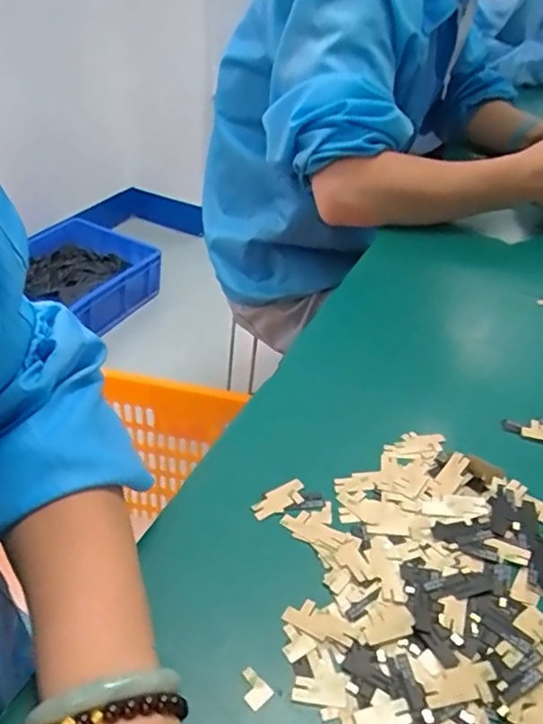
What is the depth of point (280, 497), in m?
0.381
